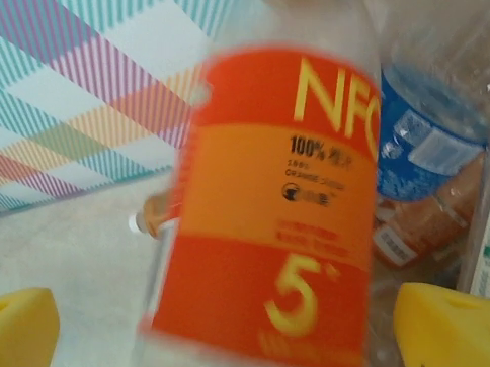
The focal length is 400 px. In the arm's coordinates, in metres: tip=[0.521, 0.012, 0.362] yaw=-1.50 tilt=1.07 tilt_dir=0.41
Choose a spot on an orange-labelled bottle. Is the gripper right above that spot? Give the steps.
Orange-labelled bottle: at (268, 206)
Going straight down, the gripper lands at: (224, 306)
Error right in the image ≈ 0.014 m
Error up in the image ≈ 0.022 m
Image right, in the arm's axes = (cos(yaw), sin(yaw)) = (cos(-1.50), sin(-1.50)) = (0.071, -0.997)
Image up, in the arm's axes = (-sin(yaw), cos(yaw)) = (0.997, 0.071)
Move = error right × image right + error up × image up = 0.014 × (0.071, -0.997) + 0.022 × (0.997, 0.071) = (0.023, -0.012) m
Goal = tip + move = (0.521, 0.012) + (0.023, -0.012) = (0.544, 0.000) m
Distance to move = √(0.023² + (-0.012)²) = 0.026 m
Lined up (within 0.02 m)? 0.026 ≥ 0.02, so no
